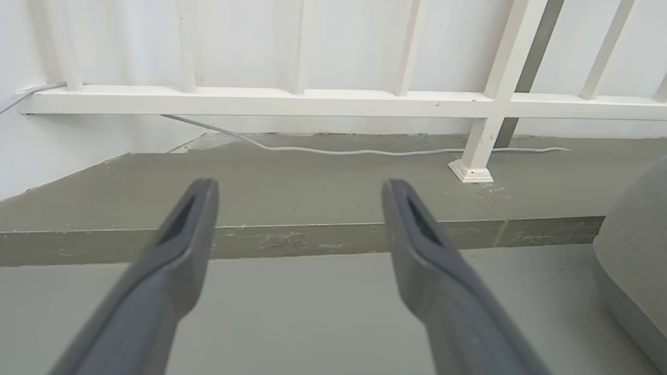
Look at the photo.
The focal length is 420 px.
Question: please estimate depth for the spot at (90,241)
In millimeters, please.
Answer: That's 644 mm.

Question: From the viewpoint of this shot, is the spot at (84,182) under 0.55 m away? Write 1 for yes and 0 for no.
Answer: 0

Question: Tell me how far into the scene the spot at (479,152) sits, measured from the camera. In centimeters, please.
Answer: About 87.8 cm.

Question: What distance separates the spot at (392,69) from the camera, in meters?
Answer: 0.994 m from the camera.

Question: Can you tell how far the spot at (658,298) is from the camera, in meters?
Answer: Roughly 0.595 m.

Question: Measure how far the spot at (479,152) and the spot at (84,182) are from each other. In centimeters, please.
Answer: Close to 77.8 cm.

